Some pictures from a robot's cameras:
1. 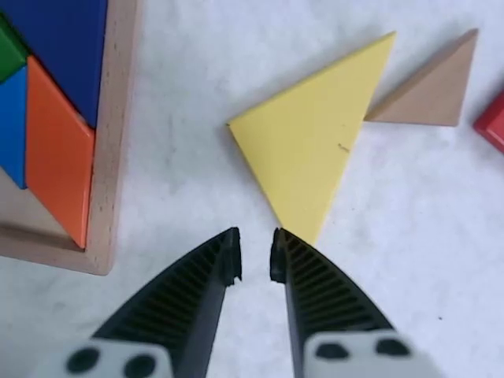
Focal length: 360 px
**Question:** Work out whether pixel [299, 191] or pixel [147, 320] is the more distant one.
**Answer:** pixel [299, 191]

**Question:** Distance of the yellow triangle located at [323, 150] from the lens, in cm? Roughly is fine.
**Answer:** about 13 centimeters

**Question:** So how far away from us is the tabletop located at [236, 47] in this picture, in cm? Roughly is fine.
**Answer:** about 13 centimeters

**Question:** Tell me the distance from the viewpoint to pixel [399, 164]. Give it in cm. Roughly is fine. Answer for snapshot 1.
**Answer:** about 14 centimeters

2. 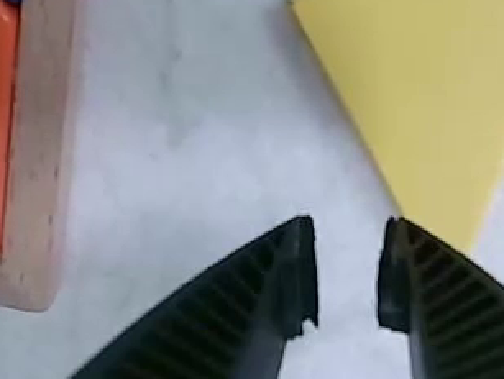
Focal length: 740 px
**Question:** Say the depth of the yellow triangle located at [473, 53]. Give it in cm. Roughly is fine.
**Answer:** about 13 centimeters

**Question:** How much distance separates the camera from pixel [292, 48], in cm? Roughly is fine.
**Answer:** about 14 centimeters

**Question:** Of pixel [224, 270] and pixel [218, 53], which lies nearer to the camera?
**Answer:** pixel [224, 270]

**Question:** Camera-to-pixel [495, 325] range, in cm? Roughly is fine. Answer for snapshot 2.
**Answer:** about 9 centimeters

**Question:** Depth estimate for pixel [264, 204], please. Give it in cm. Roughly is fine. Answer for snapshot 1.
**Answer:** about 15 centimeters

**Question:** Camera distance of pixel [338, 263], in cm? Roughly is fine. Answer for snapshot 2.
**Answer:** about 15 centimeters

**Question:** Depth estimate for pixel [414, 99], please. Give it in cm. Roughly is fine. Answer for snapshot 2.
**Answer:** about 13 centimeters

